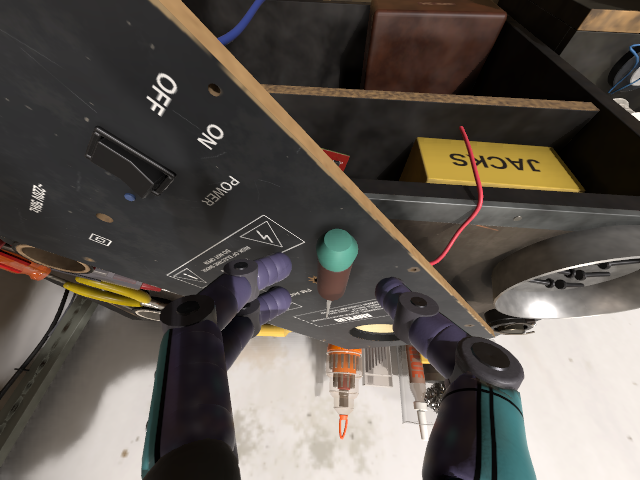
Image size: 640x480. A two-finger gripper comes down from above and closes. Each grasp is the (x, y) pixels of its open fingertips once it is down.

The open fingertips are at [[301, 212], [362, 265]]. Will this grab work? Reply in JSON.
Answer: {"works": false, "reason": "slips"}

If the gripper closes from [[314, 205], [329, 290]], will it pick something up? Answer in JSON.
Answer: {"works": true}

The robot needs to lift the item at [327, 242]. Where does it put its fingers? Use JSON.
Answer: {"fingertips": [[293, 256], [373, 261]]}

